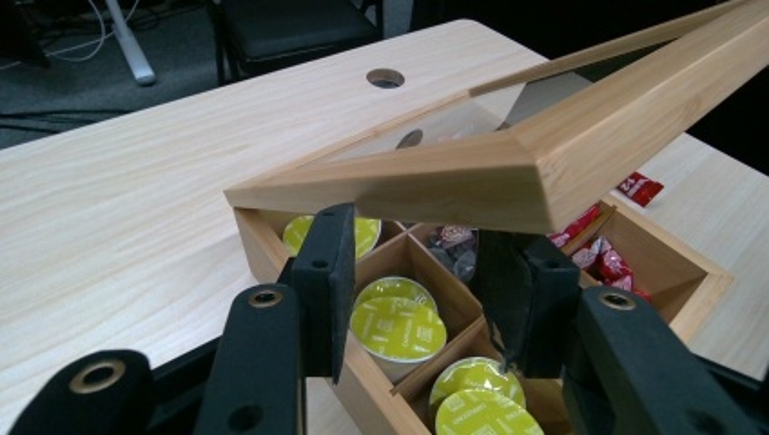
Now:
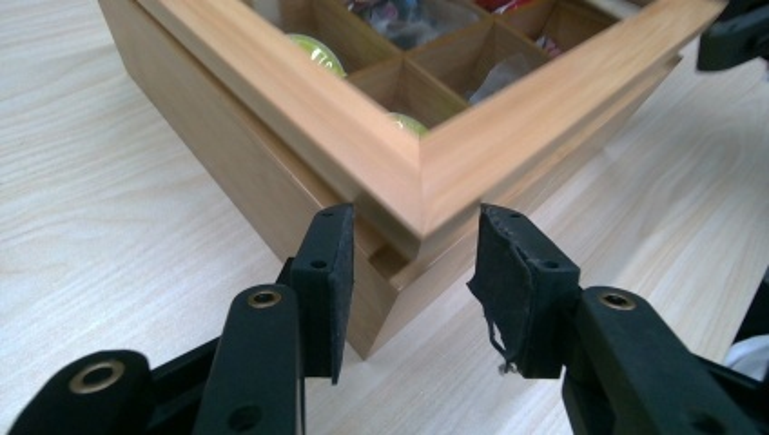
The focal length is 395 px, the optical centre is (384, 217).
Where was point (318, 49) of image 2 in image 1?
[420, 294]
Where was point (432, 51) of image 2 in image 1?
hidden
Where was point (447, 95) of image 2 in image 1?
hidden
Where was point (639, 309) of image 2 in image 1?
on the gripper
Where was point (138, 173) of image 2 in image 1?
hidden
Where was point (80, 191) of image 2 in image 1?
hidden
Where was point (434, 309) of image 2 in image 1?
out of view
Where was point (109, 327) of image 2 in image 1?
out of view
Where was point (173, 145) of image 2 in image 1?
hidden
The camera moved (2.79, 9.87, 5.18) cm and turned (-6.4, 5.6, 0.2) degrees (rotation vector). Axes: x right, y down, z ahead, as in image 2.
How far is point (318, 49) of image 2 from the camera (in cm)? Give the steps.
In image 1: (420, 294)
Lens distortion: small
Corrected for the turn = (420, 294) rotated by (6.4, -5.6, -0.2) degrees = (381, 249)
Parallax in y = 249 - 49 = 200 px
Pixels from centre = 249 - 217 = 32 px
Depth = (focal length * move down - pixels from centre * move ahead) / parallax = (395 * 9.87 - 32 * 5.18) / 200 = (3898.65 - 165.76) / 200 = 3732.89 / 200 = 18.7 cm
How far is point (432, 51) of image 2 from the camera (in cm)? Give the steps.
In image 1: hidden, so can't triangulate
Depth by eye: about 18.4 cm
